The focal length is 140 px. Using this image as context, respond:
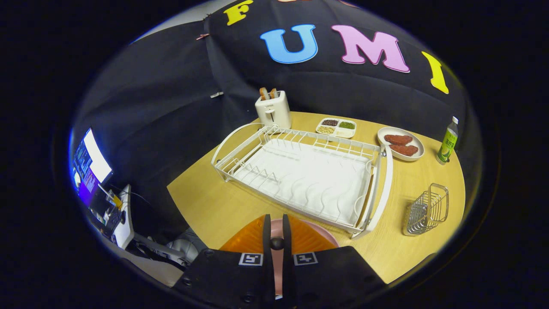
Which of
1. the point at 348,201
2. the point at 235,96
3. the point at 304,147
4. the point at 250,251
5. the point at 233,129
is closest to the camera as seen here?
the point at 250,251

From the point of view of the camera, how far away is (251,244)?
0.082 metres

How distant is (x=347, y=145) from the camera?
434mm

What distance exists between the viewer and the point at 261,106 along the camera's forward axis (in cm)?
48.1

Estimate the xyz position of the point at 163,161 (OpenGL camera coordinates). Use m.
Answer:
(-0.747, -0.011, -0.691)

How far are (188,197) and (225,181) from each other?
0.158m

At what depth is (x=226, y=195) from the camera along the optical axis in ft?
1.212

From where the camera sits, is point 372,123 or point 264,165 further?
point 372,123

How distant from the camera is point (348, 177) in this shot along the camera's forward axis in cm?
32.6

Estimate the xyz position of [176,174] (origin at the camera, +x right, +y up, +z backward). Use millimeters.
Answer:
(-702, -110, -780)

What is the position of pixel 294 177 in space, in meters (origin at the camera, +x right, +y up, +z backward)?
(0.043, -0.052, -0.373)

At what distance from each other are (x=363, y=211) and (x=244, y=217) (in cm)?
27.1

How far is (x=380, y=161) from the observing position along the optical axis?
25.7 cm

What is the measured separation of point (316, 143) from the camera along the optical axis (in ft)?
1.522

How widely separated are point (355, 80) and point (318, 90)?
212 millimetres

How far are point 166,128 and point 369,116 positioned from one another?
1160mm

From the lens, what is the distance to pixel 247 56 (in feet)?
2.037

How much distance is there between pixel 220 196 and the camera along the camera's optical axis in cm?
37.1

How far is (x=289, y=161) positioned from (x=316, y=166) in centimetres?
8.7

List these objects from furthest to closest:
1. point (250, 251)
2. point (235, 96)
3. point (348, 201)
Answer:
point (235, 96), point (348, 201), point (250, 251)

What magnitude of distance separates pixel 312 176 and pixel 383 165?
0.227 m

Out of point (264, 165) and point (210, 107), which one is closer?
point (264, 165)

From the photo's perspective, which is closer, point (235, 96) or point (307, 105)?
point (307, 105)
